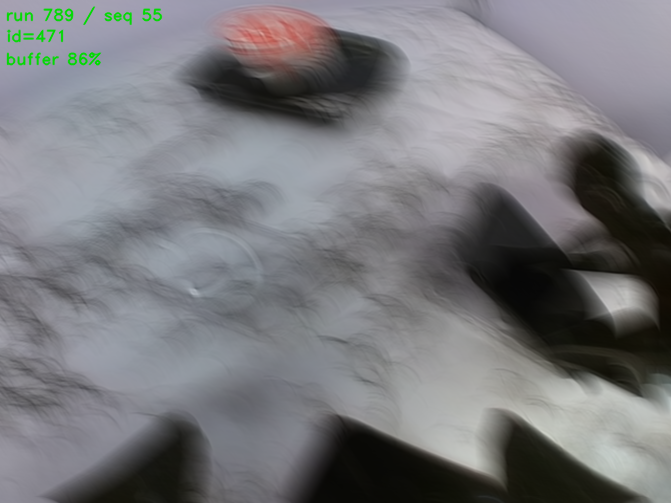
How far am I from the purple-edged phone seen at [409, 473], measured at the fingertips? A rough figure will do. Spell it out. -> eleven centimetres
